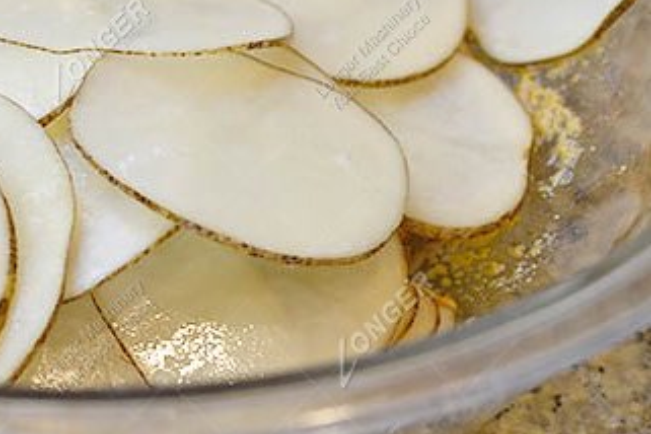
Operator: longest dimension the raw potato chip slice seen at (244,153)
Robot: 6.9cm
